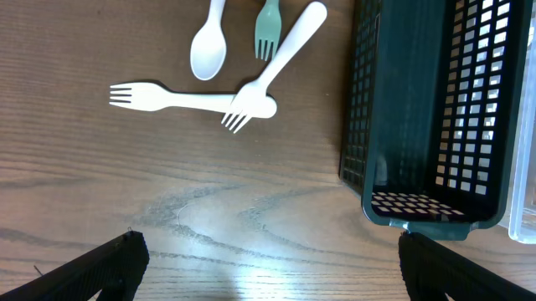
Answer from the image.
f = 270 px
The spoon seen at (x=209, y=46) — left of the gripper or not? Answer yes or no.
Yes
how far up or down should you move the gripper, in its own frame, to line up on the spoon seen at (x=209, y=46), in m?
You'd move 0.048 m up.
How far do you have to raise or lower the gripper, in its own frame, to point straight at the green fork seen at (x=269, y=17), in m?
Move the gripper 0.072 m up.
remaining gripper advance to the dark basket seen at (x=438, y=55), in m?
Estimated 0.245 m.
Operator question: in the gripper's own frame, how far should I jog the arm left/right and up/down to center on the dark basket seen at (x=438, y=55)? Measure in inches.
You'd move 7.4 in right and 1.4 in up.
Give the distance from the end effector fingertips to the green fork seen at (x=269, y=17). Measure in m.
Something like 0.239 m.
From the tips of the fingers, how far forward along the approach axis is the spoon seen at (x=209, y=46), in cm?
Around 20.6 cm forward.
